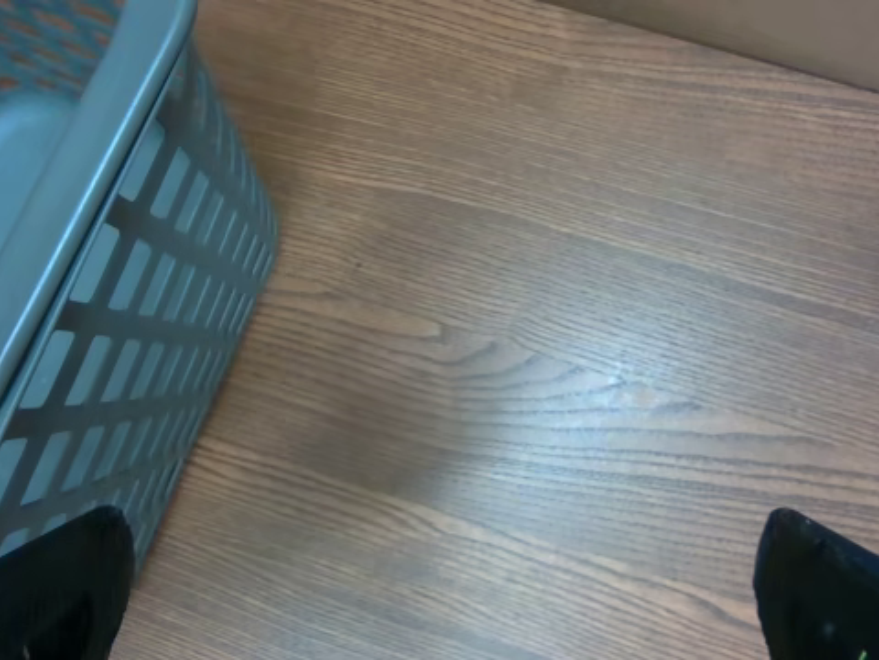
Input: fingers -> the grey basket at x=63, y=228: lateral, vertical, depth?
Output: About 3.7 inches left, 1.2 inches up and 3.0 inches forward.
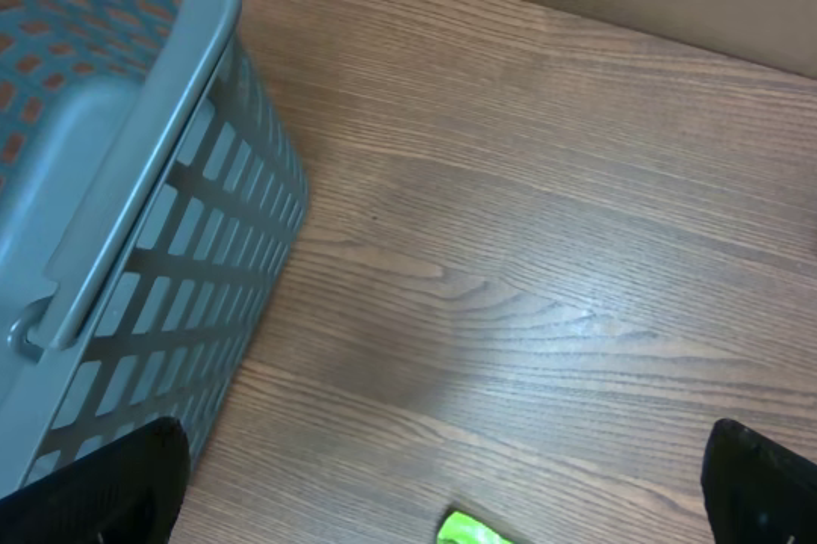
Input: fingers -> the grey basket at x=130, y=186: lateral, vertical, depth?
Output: About 3.7 inches left, 1.2 inches up and 3.0 inches forward.
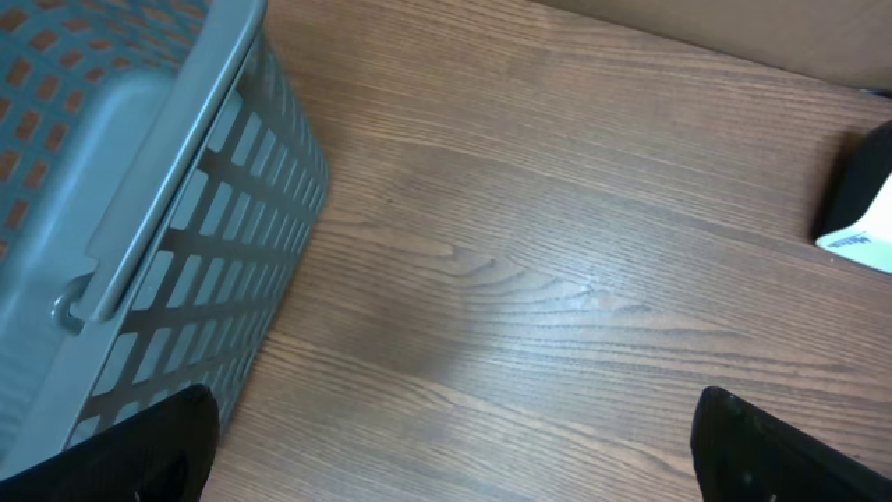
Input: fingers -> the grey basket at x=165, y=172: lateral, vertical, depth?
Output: About 3.7 inches left, 1.2 inches up and 3.0 inches forward.
